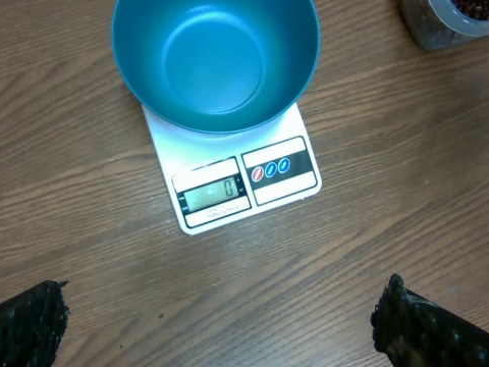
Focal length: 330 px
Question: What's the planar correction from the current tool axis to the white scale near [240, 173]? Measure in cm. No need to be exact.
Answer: 1cm right and 7cm down.

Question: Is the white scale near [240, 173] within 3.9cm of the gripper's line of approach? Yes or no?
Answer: no

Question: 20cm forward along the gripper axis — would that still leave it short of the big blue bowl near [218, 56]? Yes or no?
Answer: yes

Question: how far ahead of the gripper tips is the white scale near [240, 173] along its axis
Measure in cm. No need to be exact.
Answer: 24cm forward.

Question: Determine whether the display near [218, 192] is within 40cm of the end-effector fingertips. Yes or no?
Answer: yes

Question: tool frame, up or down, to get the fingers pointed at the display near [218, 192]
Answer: Down.

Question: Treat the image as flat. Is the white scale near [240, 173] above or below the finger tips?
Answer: Above.

